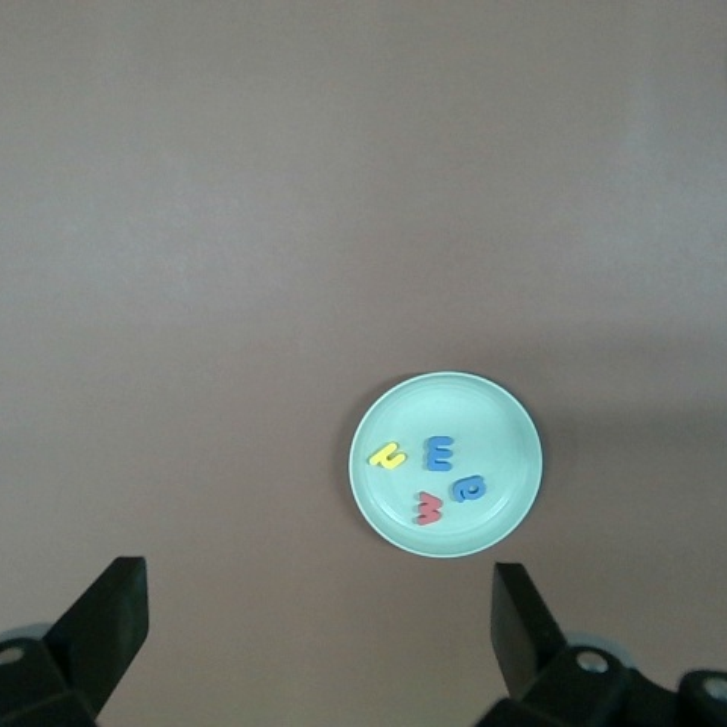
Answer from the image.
width of the green plate at (446, 492)? I'd put it at 19.8 cm.
